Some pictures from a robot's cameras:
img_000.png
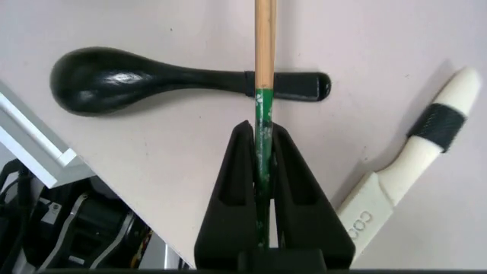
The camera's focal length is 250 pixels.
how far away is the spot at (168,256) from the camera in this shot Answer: ~0.690 m
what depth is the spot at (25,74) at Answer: ~0.142 m
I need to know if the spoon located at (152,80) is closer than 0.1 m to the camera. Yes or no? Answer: no
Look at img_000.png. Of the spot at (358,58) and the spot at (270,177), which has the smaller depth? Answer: the spot at (270,177)
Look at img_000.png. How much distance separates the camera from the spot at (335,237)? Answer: ~0.072 m
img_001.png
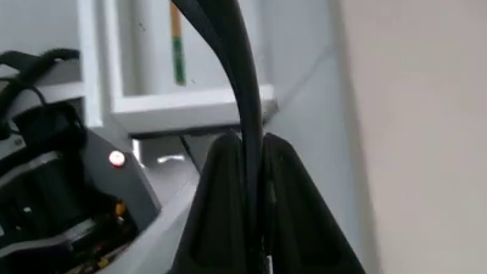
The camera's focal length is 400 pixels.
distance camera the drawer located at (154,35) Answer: ~0.607 m
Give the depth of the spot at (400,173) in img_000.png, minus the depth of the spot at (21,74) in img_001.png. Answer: -0.552 m
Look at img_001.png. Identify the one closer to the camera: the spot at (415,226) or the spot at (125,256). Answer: the spot at (415,226)
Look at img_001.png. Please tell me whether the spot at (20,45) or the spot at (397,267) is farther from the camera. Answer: the spot at (20,45)
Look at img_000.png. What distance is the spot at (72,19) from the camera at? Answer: ~0.143 m
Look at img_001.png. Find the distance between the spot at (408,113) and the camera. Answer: ~0.166 m
